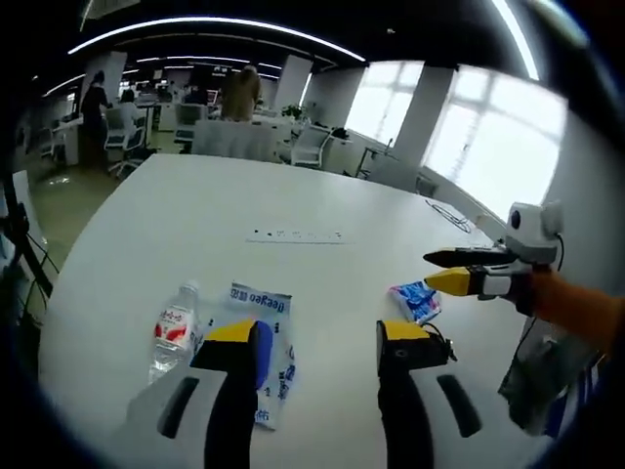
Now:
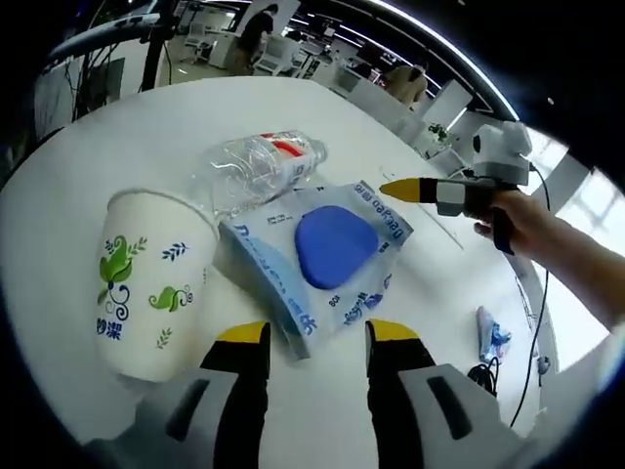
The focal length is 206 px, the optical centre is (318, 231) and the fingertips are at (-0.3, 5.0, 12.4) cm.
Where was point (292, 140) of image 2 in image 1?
[174, 322]
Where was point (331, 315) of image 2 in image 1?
[272, 401]
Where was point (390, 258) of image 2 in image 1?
[285, 333]
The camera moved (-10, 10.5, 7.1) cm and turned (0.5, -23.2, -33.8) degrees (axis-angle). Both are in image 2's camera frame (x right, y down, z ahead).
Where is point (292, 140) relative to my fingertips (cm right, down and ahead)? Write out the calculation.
Match in image 1: (174, 322)
Lens distortion: noticeable, but triangulation still works here
Without the rotation = (174, 322) rotated by (-0.5, 23.2, 33.8) degrees = (251, 250)
Parallax in y = 250 − 140 = 110 px
Pixels from centre = 250 − 231 = 19 px
Depth = (focal length × move down − pixels from centre × move ahead) ÷ parallax = (206 × 10.5 − 19 × 7.1) ÷ 110 = (2163 − 134.9) ÷ 110 = 2028.1 ÷ 110 = 18.4 cm
Right of the camera ≈ -2.5 cm
Down from the camera ≈ -8.9 cm
From the fingertips = (right, down, depth) − fingertips = (-2.5, -8.9, 18.4) − (-0.3, 5.0, 12.4) = (-2.2, -13.9, 6.0) cm
Between the fingers? no
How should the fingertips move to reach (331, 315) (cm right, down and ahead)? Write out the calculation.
Match in image 1: (272, 401)
Lens distortion: too large to triangulate
Depth ≈ 14.8 cm
Right of the camera ≈ 1.0 cm
Down from the camera ≈ 6.3 cm
From the fingertips = (right, down, depth) − fingertips = (1.0, 6.3, 14.8) − (-0.3, 5.0, 12.4) = (1.3, 1.3, 2.4) cm
Between the fingers? no
